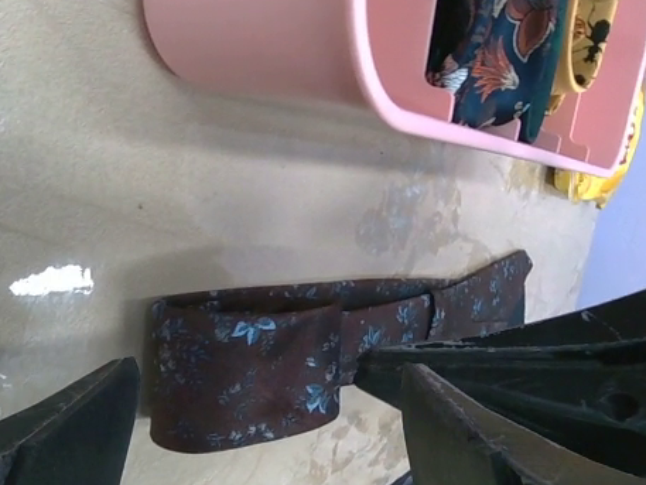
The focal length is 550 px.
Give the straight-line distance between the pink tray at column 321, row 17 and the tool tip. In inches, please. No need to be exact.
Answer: ~3 in
